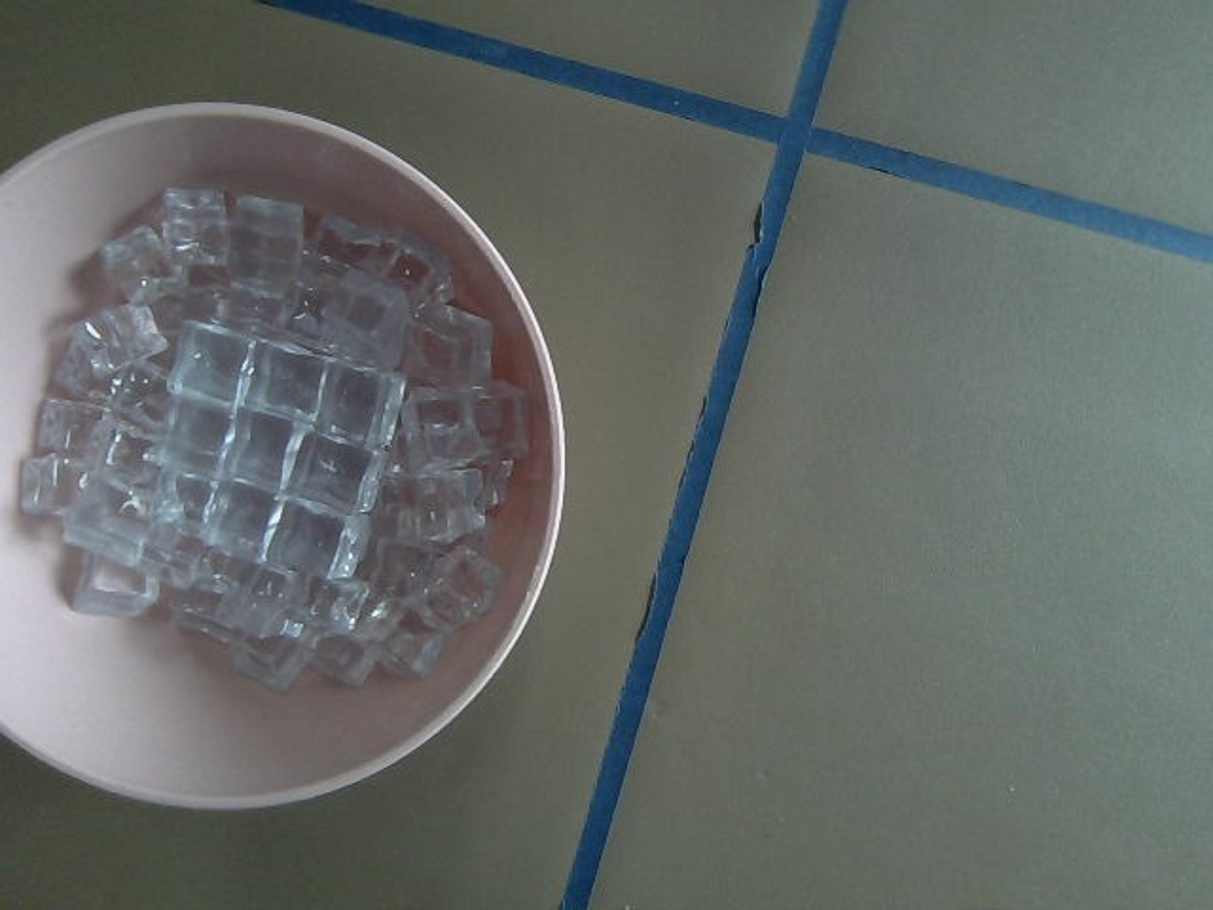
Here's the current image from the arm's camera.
For horizontal centring in the image, the pink bowl near (137,709) has to move to the right.
In order to be centred horizontally, the ice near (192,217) would have to be shifted to the right.
the on-screen vertical direction for getting the pink bowl near (137,709) to the ice is up
